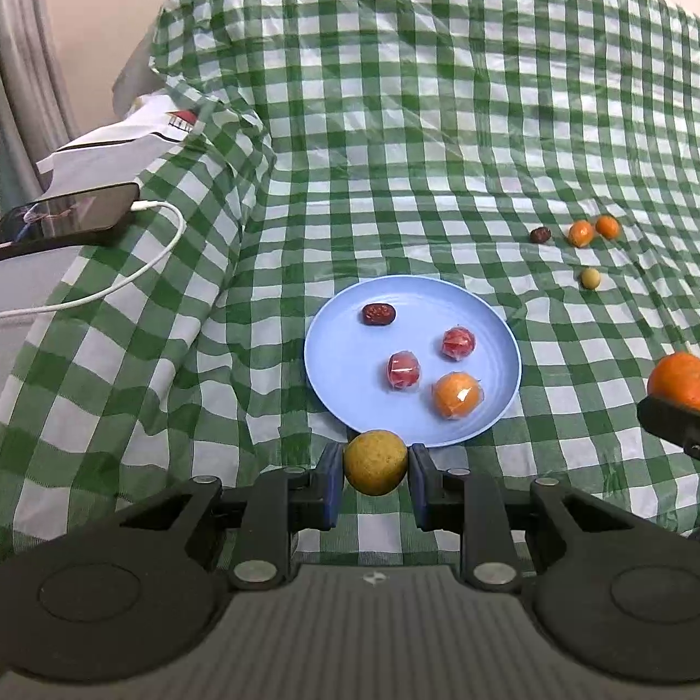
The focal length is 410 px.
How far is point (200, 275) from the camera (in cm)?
34.6
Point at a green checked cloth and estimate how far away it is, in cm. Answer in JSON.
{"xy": [445, 126], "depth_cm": 56.9}
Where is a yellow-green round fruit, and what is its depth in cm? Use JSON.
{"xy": [376, 462], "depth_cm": 13.5}
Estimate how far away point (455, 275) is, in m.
0.46
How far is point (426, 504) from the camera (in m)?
0.10
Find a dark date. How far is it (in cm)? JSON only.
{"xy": [377, 314], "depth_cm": 39.7}
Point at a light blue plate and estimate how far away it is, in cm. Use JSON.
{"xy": [335, 361], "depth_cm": 36.9}
